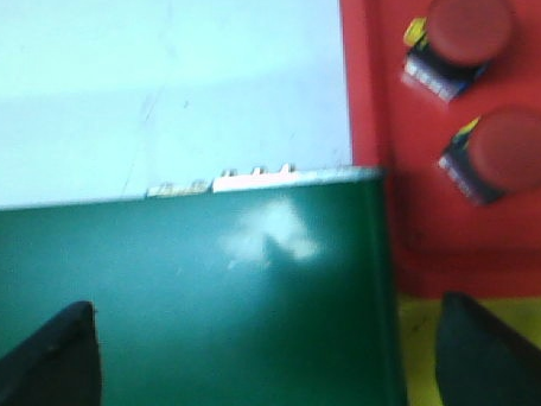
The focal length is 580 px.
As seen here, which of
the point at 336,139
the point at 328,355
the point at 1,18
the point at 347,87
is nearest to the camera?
the point at 328,355

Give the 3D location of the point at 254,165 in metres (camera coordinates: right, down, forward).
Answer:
(-0.009, -0.022, 0.336)

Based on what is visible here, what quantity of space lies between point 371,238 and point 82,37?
216 millimetres

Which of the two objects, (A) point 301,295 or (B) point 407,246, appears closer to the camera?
(A) point 301,295

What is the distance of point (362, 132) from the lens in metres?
0.30

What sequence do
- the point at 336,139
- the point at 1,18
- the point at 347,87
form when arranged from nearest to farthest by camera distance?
1. the point at 347,87
2. the point at 336,139
3. the point at 1,18

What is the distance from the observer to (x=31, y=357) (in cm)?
9.0

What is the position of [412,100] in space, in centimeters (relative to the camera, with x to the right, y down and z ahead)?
(7.9, -5.7, 32.6)

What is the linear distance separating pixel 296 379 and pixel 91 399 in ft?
0.54

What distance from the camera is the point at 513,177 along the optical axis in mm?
247

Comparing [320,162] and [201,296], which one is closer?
[201,296]

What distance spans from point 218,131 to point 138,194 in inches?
2.36

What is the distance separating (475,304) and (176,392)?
18.8 cm

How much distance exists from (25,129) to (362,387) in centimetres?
24.3

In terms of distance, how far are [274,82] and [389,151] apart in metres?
0.08

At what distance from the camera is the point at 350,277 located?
0.26 meters

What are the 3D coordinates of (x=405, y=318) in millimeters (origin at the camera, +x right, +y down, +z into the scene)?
(73, 63, 321)

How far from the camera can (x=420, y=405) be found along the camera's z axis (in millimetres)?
321

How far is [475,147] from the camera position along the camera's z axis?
250 mm

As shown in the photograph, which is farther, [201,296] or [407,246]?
[407,246]

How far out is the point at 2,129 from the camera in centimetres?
35.2

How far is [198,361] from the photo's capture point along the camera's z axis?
0.27 meters

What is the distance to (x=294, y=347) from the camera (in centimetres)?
26.2
